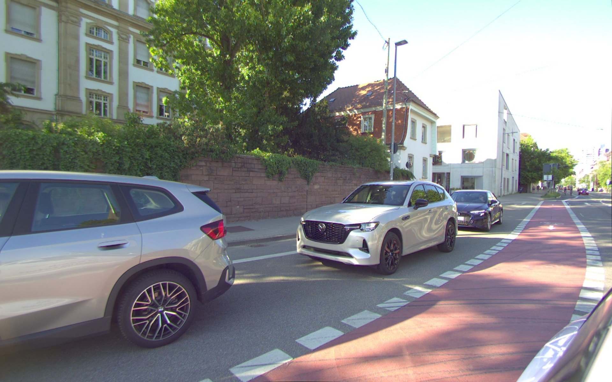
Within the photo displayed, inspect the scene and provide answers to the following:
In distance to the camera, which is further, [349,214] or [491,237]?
[491,237]

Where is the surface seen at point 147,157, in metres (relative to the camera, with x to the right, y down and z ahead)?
(-4.53, -0.84, 9.27)

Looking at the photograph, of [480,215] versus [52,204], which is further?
[480,215]

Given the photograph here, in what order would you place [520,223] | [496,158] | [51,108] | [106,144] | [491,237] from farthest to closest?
[496,158] > [51,108] > [520,223] > [491,237] > [106,144]

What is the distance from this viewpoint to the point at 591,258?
679cm

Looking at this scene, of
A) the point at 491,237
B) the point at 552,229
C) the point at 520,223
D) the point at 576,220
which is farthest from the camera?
the point at 576,220

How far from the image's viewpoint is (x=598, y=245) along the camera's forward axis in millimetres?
8216

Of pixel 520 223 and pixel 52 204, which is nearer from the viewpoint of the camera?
pixel 52 204

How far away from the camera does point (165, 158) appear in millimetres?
9528

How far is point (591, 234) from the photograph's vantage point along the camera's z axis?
993 centimetres

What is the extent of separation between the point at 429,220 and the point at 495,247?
99.4 inches

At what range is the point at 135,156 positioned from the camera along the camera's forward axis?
9044 millimetres

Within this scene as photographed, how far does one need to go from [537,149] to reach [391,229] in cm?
7617

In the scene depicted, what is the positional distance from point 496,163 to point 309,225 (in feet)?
142

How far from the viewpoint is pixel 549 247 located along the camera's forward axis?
798cm

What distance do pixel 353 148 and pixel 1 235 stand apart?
61.6ft

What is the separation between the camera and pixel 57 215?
10.2 feet

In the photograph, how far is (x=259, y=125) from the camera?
15.2 m

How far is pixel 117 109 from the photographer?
2800cm

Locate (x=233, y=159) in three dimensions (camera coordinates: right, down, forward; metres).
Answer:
(-2.48, -0.97, 11.43)

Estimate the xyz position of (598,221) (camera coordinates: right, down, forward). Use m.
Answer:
(12.67, 1.41, 13.51)

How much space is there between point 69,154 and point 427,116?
29.0 m

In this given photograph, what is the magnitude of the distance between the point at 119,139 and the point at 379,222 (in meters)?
7.66
